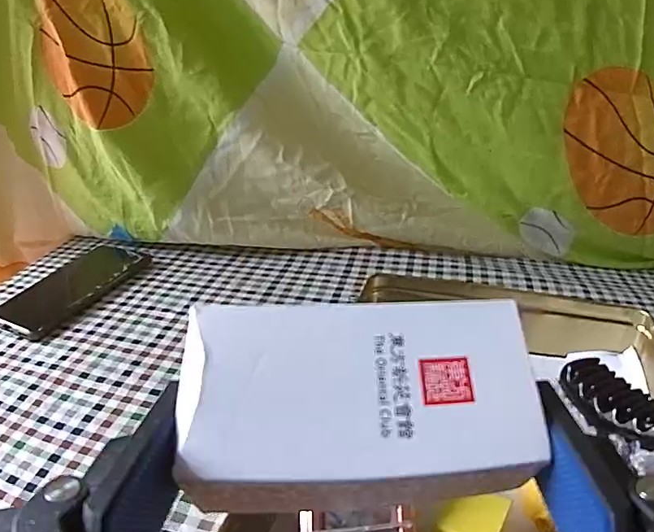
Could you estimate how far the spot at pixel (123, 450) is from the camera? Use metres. ~0.085 m
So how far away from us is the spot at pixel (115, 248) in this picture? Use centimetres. ~46.2 cm
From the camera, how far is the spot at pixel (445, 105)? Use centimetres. ~39.7 cm
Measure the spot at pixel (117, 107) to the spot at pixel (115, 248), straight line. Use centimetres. ~13.7 cm
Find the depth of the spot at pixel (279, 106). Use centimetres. ~42.7 cm
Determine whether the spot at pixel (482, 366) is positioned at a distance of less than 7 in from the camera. yes
